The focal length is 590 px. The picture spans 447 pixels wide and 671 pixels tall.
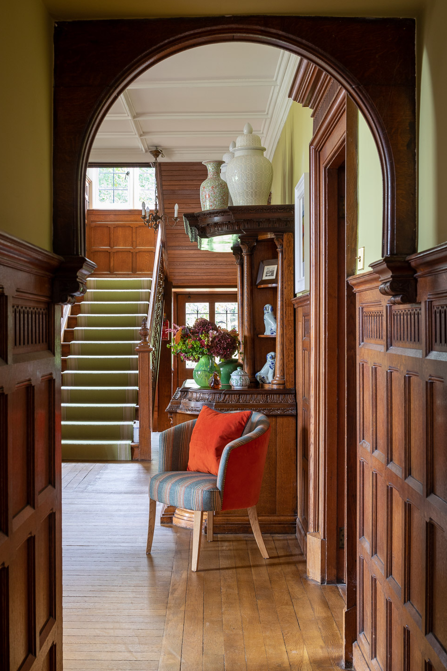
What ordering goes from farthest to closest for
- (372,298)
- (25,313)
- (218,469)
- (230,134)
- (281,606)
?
(230,134), (218,469), (281,606), (372,298), (25,313)

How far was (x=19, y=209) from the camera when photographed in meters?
1.47

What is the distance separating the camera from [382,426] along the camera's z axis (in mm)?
2065

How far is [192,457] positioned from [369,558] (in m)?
1.84

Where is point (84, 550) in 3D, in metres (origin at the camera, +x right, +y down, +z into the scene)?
(-0.89, 1.37, 3.80)

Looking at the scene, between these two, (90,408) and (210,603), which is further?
(90,408)

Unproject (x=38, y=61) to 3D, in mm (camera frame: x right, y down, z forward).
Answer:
(-502, -744, 1603)

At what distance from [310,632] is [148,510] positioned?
2049mm

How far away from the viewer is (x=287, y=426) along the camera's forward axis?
4.15 meters

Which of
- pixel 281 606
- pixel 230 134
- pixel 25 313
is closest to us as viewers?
pixel 25 313

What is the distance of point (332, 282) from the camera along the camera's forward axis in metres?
3.26

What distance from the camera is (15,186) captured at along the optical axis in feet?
4.74

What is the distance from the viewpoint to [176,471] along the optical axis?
3909mm

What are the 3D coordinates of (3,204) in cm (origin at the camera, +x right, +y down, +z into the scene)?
(-51, -30, 137)

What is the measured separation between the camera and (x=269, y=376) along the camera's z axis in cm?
451

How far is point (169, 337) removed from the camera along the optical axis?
8.26 m

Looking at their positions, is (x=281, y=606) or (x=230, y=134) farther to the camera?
(x=230, y=134)

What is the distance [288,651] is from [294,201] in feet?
9.76

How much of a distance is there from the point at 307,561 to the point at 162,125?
142 inches

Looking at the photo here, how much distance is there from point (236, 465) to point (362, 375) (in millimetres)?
1366

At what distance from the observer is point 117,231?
1091 centimetres

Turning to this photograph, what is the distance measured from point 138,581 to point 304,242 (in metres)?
2.31

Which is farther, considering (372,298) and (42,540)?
(372,298)
